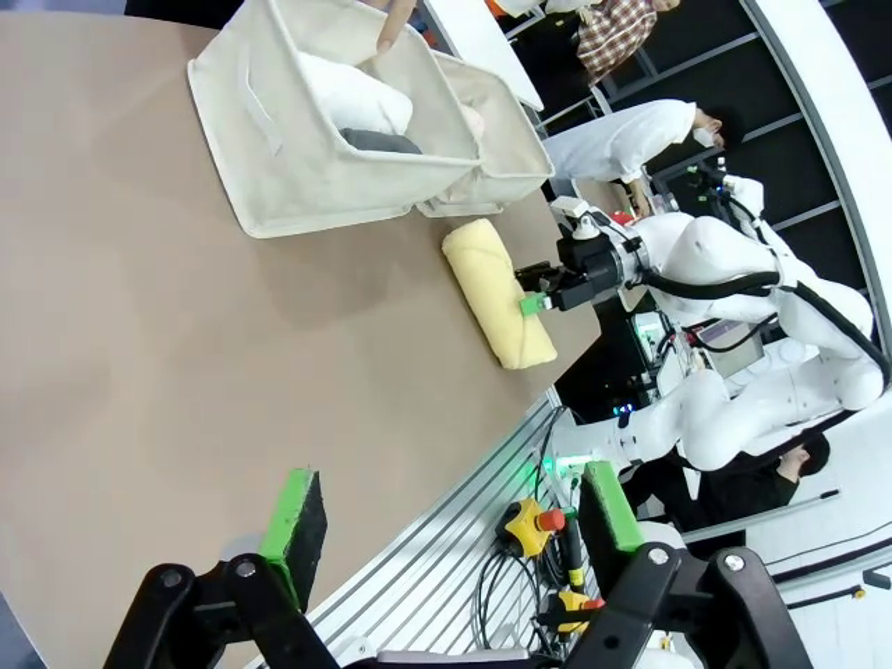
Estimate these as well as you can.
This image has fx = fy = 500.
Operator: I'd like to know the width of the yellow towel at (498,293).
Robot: Approx. 7.7cm.
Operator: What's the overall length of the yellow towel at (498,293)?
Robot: Approx. 21.7cm.
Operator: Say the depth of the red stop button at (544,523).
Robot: Approx. 81.5cm.
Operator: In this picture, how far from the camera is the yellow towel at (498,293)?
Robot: Approx. 68.7cm.
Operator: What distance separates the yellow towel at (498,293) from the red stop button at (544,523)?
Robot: Approx. 40.9cm.
